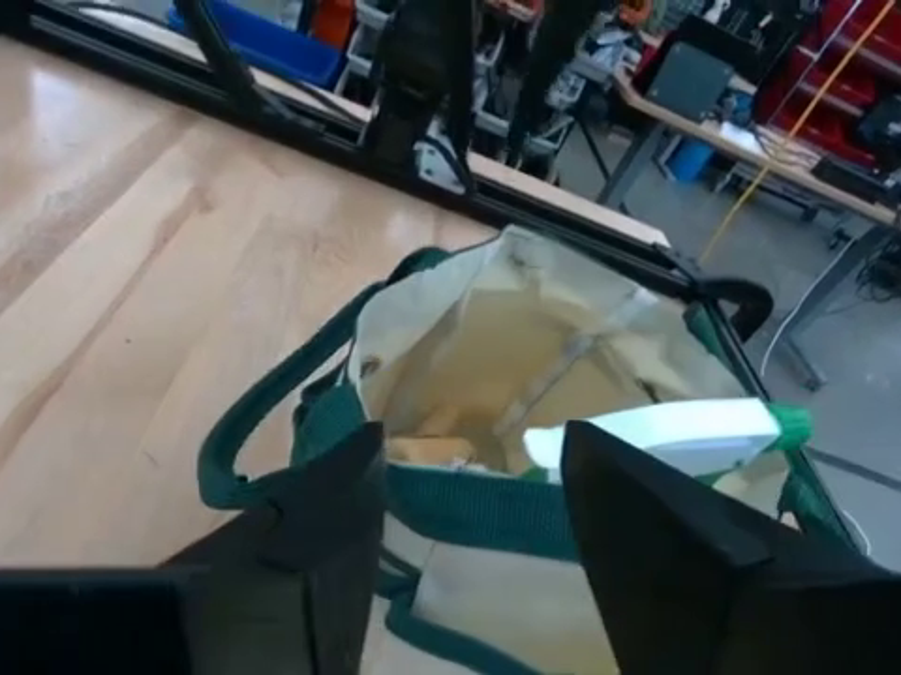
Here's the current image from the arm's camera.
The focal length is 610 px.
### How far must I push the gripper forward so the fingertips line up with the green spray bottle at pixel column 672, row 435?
Around 4.7 cm to go.

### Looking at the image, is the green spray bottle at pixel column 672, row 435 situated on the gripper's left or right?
I'd say right.

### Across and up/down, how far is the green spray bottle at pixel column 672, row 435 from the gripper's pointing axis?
The gripper should go 5.9 cm right and 2.5 cm down.

